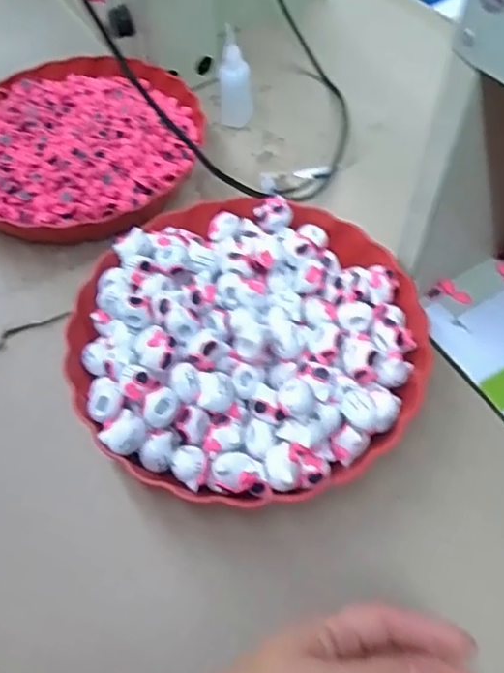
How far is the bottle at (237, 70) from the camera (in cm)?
62.2
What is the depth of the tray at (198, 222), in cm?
43.3
